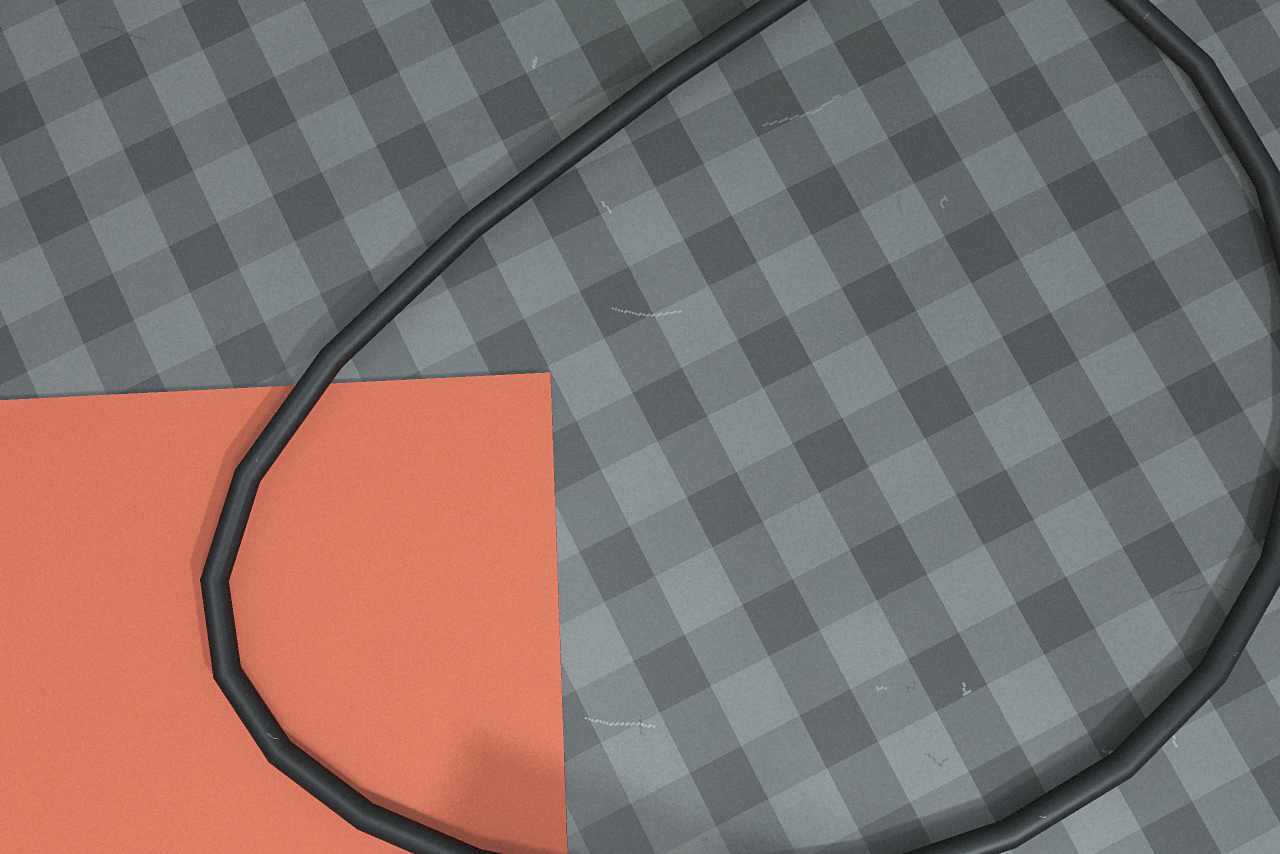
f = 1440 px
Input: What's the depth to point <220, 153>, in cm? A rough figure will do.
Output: about 26cm
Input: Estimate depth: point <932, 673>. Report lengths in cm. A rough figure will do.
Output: about 24cm
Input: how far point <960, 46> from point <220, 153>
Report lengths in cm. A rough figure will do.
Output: about 14cm
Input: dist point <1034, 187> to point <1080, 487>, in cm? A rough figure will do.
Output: about 5cm
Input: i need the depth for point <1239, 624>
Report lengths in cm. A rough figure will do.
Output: about 24cm
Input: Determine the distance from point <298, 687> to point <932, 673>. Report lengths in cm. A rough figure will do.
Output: about 11cm
